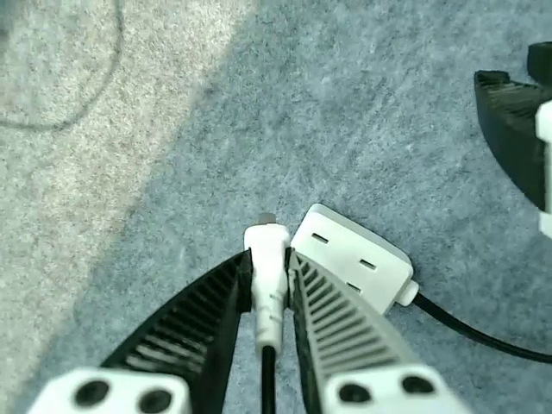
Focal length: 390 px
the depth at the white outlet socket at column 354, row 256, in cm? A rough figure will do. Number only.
17

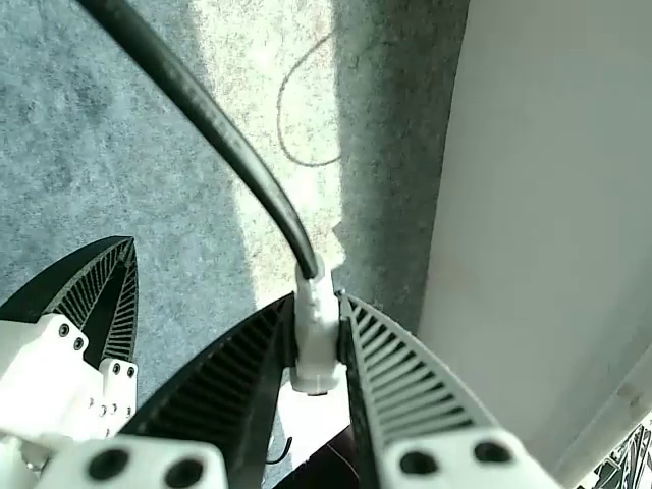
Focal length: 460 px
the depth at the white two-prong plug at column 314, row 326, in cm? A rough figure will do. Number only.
12

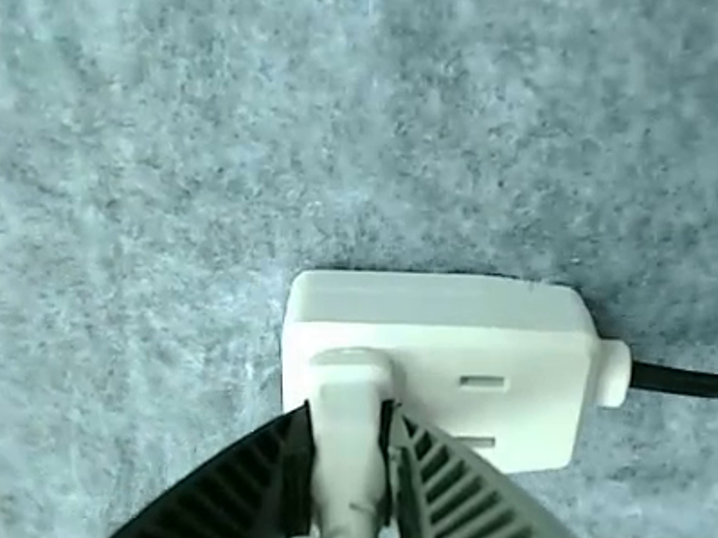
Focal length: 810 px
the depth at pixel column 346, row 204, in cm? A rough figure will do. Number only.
14

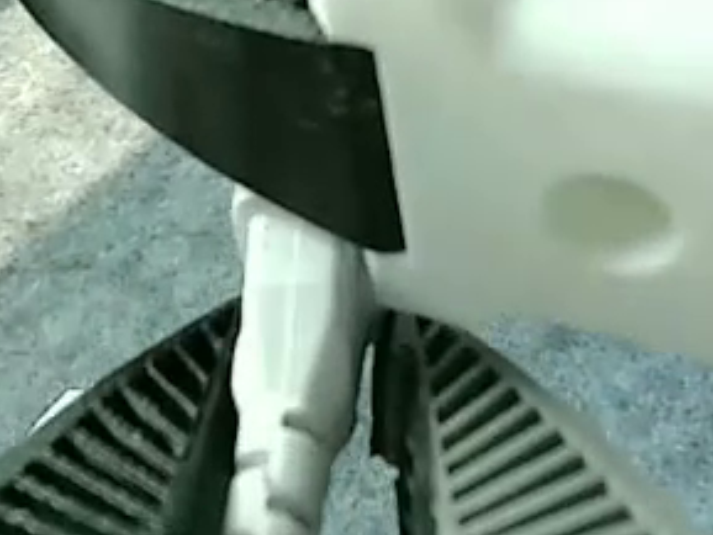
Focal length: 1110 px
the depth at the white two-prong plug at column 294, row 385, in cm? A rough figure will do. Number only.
11

